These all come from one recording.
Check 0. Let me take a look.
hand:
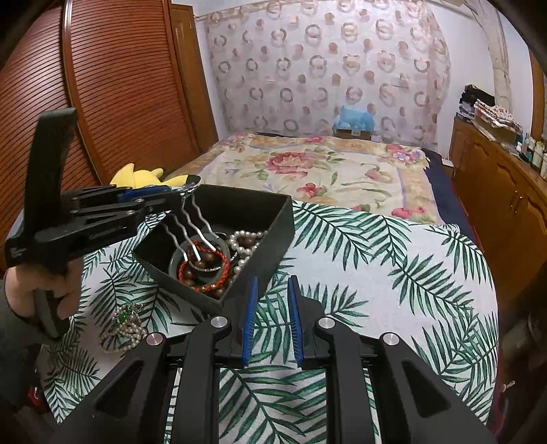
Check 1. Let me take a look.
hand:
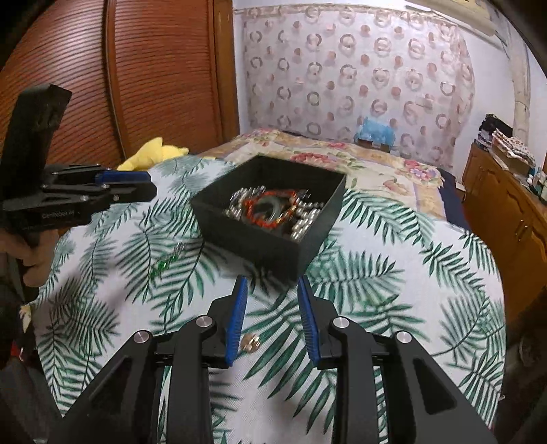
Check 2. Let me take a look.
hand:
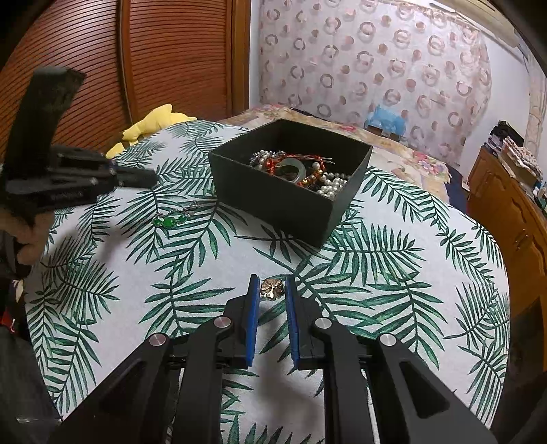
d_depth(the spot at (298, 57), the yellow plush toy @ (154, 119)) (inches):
37.7
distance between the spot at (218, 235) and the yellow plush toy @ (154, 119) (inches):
26.0
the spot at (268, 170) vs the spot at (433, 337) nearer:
spot at (433, 337)
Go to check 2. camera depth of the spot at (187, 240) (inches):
7.3
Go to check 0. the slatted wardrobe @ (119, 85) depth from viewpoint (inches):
25.6
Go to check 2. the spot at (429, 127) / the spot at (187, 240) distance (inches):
82.6
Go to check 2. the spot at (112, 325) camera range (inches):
4.8
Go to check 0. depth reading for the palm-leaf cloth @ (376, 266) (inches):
7.7
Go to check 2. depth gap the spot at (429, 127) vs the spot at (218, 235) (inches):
44.9
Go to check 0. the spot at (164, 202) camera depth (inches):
6.9
